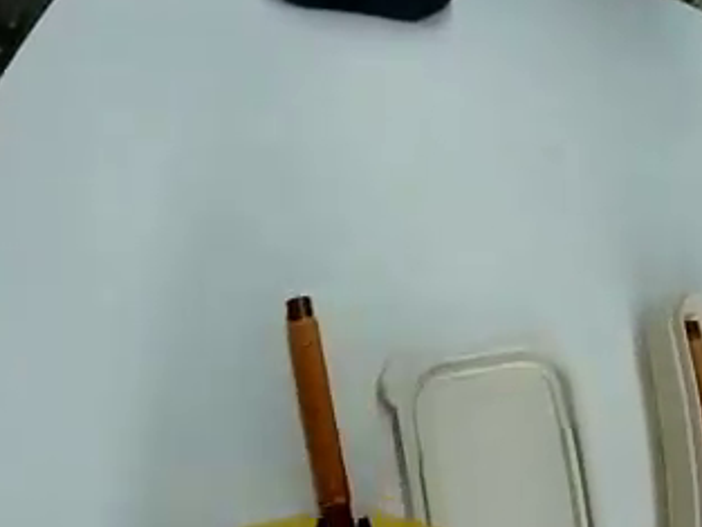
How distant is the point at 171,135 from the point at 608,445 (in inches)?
7.65

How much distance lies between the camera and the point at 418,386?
0.441 feet

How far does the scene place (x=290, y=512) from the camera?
0.117 m

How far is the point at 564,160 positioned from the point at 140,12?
22.8 cm

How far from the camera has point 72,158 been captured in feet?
0.555

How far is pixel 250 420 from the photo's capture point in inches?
5.05

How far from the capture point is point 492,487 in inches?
4.78

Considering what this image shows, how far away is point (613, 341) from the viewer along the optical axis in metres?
0.145

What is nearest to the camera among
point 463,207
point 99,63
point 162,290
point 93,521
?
point 93,521

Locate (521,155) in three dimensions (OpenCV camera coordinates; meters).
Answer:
(0.068, -0.044, 0.179)

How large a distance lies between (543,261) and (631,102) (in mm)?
124

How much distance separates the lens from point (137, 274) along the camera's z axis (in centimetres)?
14.7

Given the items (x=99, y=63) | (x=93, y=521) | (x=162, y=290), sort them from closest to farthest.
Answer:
(x=93, y=521) → (x=162, y=290) → (x=99, y=63)

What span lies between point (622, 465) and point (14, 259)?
0.227 meters

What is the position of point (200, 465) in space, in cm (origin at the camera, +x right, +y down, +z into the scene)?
(-4.3, 5.7, 12.1)

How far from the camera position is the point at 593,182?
6.94 inches

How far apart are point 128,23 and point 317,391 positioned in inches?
8.57

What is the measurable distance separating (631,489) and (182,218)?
0.582 ft

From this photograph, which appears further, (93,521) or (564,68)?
(564,68)

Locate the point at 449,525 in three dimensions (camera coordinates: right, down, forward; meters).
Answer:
(0.028, 0.073, 0.116)

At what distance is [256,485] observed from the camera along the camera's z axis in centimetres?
12.0

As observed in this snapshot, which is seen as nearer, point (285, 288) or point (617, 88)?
point (285, 288)
